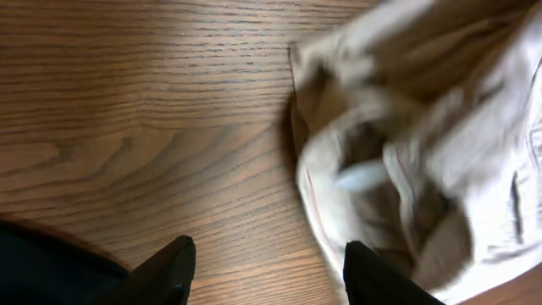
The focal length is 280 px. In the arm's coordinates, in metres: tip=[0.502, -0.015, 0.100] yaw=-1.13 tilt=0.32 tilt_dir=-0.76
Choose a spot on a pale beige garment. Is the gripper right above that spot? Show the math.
Pale beige garment: at (418, 81)
Spot straight below the gripper: (225, 151)
Offset right in the picture: about 0.140 m
Offset up in the picture: about 0.048 m
Picture right, in the arm's axes = (cos(yaw), sin(yaw)) = (cos(-1.13), sin(-1.13)) = (0.427, -0.904)
Picture up, in the arm's axes = (-sin(yaw), cos(yaw)) = (0.904, 0.427)
Move = offset right * picture right + offset up * picture up = 0.140 * (0.427, -0.904) + 0.048 * (0.904, 0.427) = (0.103, -0.106) m
Goal = tip + move = (0.502, -0.015) + (0.103, -0.106) = (0.605, -0.121) m
Length of the move = sqrt(0.103^2 + (-0.106)^2) = 0.148 m
Lined up (within 0.02 m)? 0.148 >= 0.02, so no
